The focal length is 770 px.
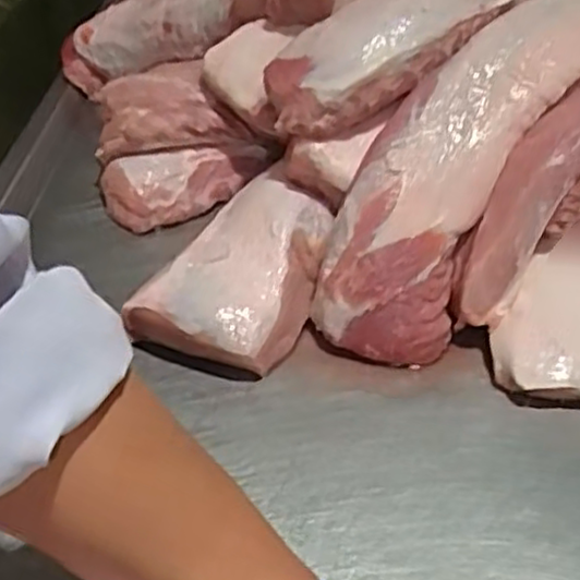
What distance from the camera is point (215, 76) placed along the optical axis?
0.810 metres

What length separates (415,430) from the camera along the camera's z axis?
62.1cm

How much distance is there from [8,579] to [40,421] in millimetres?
289

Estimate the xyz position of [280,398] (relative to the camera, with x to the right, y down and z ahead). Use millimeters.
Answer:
(-8, 92, 652)

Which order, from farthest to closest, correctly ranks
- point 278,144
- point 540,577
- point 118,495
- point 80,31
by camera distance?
point 80,31 → point 278,144 → point 540,577 → point 118,495

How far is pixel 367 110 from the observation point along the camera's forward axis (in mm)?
694

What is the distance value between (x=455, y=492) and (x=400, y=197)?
24.6 centimetres

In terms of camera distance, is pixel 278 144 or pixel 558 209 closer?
pixel 558 209

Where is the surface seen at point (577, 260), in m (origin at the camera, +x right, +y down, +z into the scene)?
(0.259, -0.027, 0.683)

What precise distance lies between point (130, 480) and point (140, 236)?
0.512m

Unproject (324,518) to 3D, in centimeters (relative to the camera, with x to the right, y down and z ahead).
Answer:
(2.5, 16.4, 55.2)

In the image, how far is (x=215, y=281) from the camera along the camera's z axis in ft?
2.183

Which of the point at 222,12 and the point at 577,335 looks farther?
the point at 222,12

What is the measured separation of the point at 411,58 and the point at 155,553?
51.8 cm

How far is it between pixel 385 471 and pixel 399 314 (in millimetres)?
138

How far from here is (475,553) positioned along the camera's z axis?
529 mm

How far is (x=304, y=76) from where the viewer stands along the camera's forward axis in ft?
2.276

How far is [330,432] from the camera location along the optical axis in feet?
2.036

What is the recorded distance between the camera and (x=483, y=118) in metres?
0.694

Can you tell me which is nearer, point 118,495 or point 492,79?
point 118,495

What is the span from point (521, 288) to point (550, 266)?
1.46 inches

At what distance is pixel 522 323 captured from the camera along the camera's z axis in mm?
664

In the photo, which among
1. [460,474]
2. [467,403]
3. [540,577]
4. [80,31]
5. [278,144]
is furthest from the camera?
[80,31]
